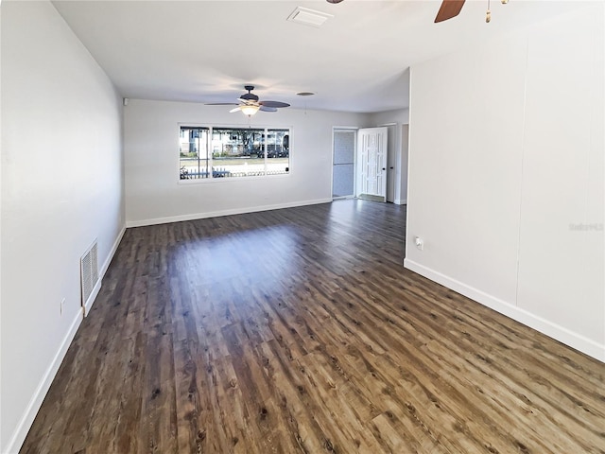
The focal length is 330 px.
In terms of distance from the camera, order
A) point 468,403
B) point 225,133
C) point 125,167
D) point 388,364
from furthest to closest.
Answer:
point 225,133, point 125,167, point 388,364, point 468,403

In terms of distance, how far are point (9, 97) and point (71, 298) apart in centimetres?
162

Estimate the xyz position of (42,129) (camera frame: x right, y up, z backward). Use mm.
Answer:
(-1637, 615, -2057)

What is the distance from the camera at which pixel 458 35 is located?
2820 mm

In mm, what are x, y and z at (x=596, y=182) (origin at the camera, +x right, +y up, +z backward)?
(2072, 316, -2303)

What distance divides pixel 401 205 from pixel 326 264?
504 cm

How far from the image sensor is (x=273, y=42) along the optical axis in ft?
10.0

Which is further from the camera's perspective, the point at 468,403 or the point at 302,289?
the point at 302,289

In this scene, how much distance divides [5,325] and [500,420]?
260cm

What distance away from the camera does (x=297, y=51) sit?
10.9 ft

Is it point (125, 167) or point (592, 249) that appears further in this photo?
point (125, 167)

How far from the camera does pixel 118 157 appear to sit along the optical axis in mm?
5496

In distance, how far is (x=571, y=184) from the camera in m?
2.44

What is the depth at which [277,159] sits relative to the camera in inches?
327

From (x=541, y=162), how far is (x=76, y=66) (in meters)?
4.03

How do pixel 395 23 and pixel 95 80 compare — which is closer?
pixel 395 23

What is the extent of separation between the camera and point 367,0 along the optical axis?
222 cm

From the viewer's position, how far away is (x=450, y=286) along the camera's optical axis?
354cm

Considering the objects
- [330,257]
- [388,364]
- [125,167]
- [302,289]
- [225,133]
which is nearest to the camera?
[388,364]

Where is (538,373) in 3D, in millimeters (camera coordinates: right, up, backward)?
(1586, -982, -2201)

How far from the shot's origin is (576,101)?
7.77ft

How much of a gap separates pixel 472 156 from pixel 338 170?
23.8ft

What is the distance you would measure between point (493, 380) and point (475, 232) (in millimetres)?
1513
